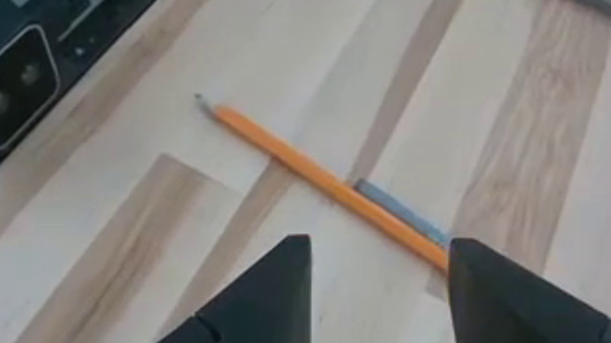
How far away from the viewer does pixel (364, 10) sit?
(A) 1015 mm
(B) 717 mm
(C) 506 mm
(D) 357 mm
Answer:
D
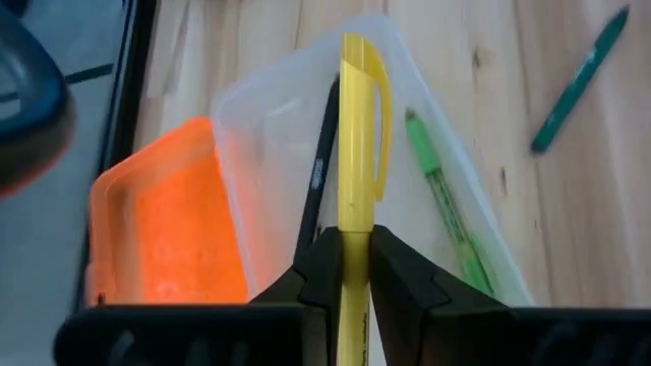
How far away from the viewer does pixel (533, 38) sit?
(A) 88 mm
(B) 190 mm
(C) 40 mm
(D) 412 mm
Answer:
B
